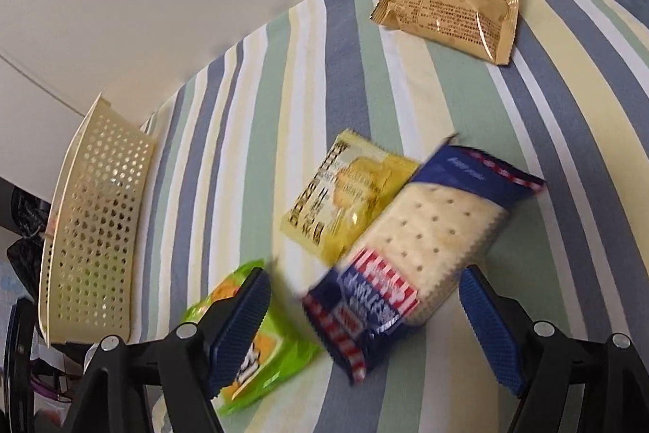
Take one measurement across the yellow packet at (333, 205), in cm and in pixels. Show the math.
Physical size ≈ 6.8 cm
Edges: (302, 246), (380, 148)
Size in pixels = sqrt((380 - 302)^2 + (246 - 148)^2) = 125 px
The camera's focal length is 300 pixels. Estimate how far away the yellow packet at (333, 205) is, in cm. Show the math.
Distance = focal length * physical size / size in pixels = 300 * 6.8 / 125 = 16.3 cm
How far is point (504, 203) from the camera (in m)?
0.12
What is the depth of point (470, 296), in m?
0.10
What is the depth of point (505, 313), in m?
0.08
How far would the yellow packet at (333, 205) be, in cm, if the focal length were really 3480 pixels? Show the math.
Distance = focal length * physical size / size in pixels = 3480 * 6.8 / 125 = 189.3 cm
